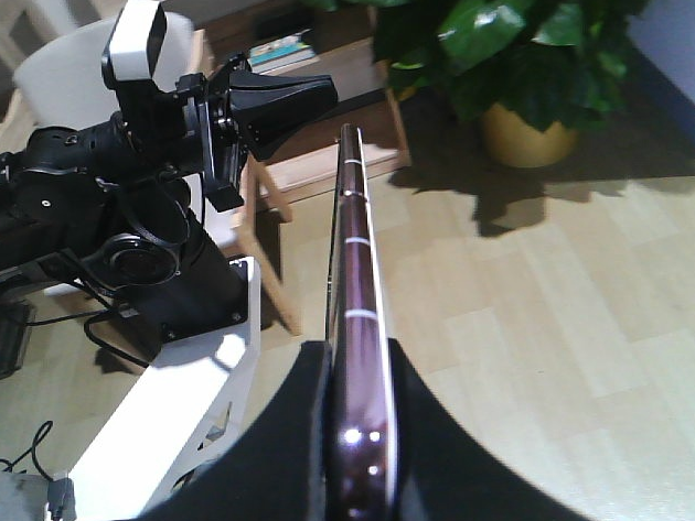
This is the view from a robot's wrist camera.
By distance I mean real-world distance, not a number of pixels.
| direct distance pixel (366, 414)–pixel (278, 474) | 19 millimetres |
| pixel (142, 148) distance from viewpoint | 384 millimetres |
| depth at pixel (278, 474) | 69 millimetres |
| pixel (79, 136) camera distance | 399 millimetres |
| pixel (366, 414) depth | 85 millimetres |
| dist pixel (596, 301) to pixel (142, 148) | 1201 millimetres |
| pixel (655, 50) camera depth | 1532 millimetres |
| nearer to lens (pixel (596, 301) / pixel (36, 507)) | Pixel (36, 507) |
